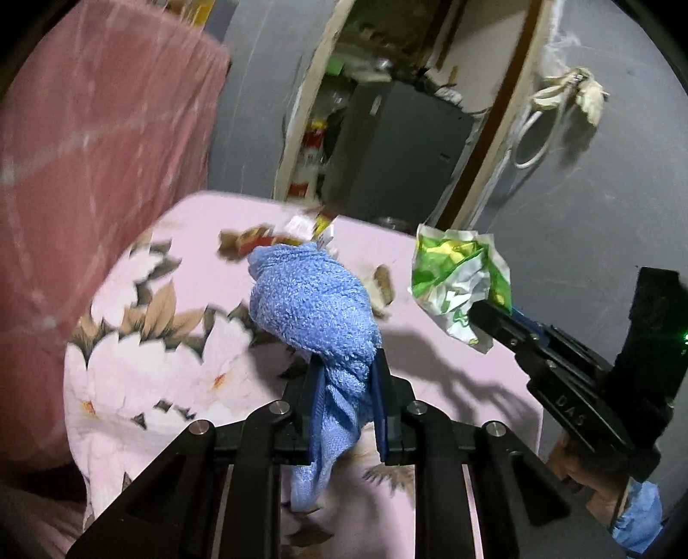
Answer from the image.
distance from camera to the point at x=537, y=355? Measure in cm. 11.3
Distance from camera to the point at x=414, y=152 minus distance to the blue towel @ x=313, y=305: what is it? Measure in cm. 99.2
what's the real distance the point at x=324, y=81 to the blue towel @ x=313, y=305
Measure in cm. 194.2
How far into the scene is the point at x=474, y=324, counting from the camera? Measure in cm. 16.1
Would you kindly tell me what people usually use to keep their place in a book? A bookmark
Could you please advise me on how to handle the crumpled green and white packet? Pinch it gently by an edge, as it is thin and could tear or spill anything left inside.
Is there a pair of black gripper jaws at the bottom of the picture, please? Yes, there is.
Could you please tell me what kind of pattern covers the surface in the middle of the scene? Large flowers and leaves on pale pink
